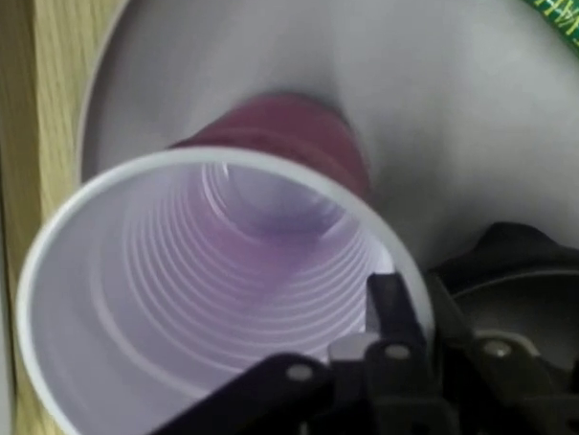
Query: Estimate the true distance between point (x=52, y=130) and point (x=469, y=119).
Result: The distance is about 15.2 cm.
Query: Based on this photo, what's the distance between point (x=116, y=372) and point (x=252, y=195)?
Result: That's roughly 9.3 cm.
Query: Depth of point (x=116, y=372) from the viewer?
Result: Point (x=116, y=372) sits about 18.6 cm away.
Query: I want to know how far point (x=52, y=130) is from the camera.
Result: I'd estimate 25.8 cm.
